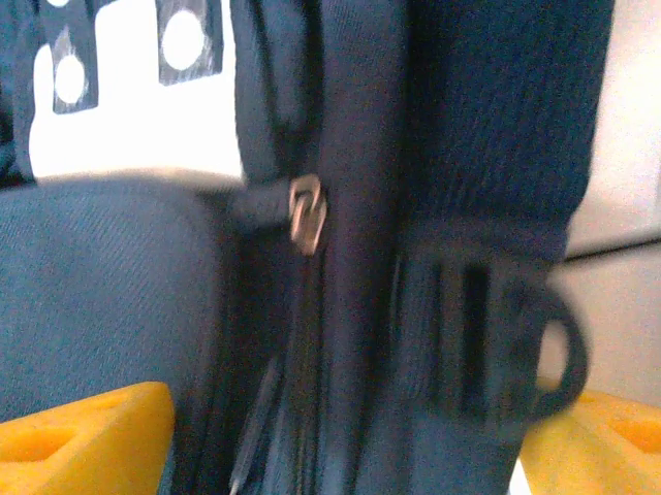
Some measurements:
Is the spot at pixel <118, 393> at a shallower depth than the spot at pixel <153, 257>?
yes
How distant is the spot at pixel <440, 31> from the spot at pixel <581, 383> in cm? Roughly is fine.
8 cm
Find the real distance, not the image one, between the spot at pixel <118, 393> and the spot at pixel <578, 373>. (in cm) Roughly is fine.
9 cm
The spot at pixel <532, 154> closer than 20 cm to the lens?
yes
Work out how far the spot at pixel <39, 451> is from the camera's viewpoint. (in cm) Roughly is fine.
7 cm
